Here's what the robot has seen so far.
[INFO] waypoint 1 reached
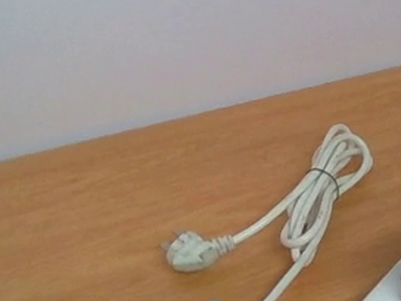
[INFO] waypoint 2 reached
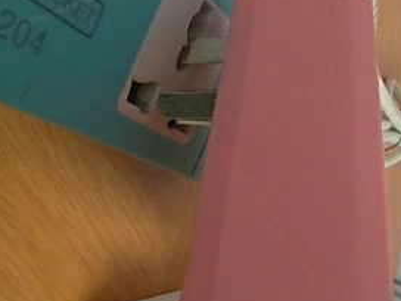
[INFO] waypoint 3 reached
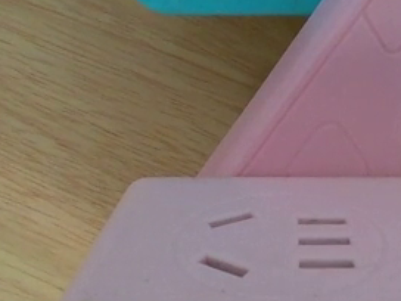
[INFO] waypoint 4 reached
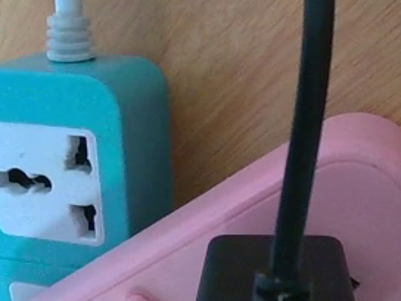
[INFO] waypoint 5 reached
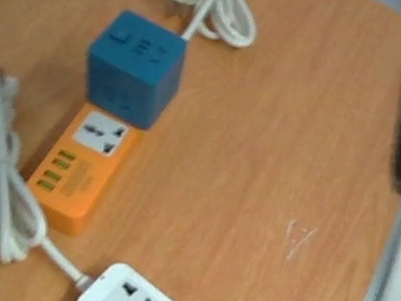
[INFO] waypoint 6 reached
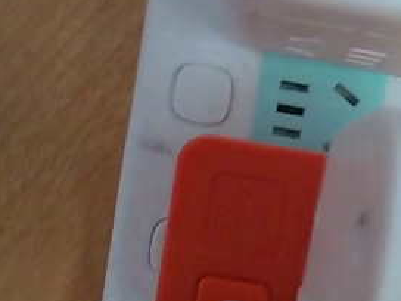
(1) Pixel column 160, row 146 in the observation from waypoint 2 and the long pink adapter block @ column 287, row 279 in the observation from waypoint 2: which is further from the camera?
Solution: Pixel column 160, row 146 in the observation from waypoint 2
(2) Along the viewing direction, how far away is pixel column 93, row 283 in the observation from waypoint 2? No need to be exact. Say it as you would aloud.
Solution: One hundred ninety-two millimetres
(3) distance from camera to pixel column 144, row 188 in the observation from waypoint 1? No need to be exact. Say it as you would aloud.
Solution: Five hundred eighty-five millimetres
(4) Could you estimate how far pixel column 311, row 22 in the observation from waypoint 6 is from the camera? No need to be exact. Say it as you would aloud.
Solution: One hundred twelve millimetres
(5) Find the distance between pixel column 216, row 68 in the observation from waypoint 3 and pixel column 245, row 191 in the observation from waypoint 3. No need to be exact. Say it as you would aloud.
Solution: Fifty-nine millimetres
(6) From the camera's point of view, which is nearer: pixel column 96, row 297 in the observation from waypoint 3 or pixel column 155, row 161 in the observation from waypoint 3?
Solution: Pixel column 96, row 297 in the observation from waypoint 3
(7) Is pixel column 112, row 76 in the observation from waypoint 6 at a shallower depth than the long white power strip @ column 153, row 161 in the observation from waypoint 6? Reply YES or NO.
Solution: NO
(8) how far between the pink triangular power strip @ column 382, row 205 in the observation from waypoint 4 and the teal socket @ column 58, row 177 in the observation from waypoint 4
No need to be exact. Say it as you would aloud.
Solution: Eighty-five millimetres
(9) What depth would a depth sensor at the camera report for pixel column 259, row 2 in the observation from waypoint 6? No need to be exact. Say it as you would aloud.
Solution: One hundred seven millimetres
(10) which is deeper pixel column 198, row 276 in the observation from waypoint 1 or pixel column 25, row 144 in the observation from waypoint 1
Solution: Pixel column 25, row 144 in the observation from waypoint 1
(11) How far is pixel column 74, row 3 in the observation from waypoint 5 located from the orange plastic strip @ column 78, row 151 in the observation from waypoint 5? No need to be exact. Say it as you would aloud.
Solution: One hundred ninety-eight millimetres
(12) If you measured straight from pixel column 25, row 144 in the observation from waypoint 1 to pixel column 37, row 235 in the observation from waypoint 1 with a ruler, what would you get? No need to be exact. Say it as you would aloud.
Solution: One hundred forty-three millimetres
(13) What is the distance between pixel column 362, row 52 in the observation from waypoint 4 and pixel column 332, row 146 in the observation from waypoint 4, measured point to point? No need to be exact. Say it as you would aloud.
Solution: Thirty-six millimetres
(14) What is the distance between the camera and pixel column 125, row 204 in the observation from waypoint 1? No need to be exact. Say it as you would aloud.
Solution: Five hundred sixty-nine millimetres
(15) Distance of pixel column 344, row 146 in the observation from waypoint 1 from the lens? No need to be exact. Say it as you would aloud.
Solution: Five hundred forty-three millimetres
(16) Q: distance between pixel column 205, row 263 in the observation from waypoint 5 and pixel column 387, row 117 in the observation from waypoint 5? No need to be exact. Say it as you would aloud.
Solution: Two hundred seventy-one millimetres
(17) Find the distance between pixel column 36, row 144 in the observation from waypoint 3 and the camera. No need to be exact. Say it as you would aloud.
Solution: One hundred sixty-four millimetres
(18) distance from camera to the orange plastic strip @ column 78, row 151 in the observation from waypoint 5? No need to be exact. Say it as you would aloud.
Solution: Four hundred sixty-nine millimetres
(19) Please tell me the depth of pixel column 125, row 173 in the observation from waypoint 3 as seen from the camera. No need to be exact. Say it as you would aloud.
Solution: One hundred sixty millimetres
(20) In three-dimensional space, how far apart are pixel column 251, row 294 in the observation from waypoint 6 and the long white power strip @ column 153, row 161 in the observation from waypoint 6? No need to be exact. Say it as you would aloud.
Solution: Seventy millimetres
